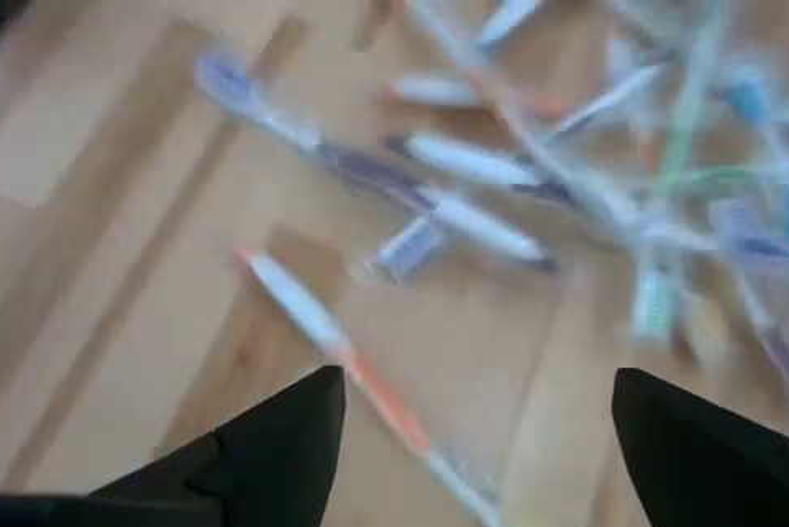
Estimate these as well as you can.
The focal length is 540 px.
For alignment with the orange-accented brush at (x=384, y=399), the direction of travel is left.
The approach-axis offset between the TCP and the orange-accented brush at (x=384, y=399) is 102 mm.
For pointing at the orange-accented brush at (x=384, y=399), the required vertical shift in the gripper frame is down.
